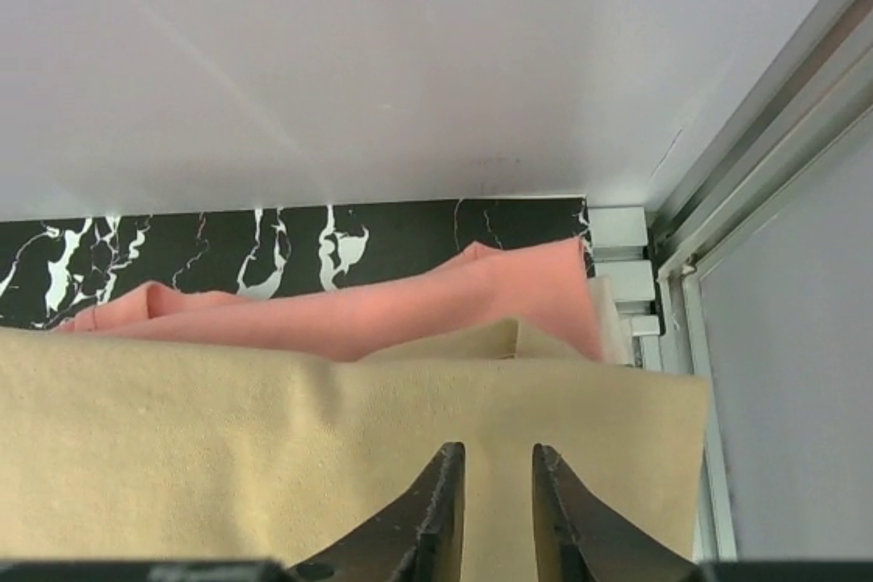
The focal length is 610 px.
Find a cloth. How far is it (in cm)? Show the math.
Location: (489, 283)
Opposite edges: (112, 301), (588, 298)
Span in the image = sqrt((588 - 112)**2 + (301 - 298)**2) = 476 px
Real span ~ 19.1 cm
Distance = focal length * real span / span in the image = 610 * 19.1 / 476 = 24.5 cm
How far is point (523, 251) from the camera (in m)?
0.244
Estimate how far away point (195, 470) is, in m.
0.167
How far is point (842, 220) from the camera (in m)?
0.218
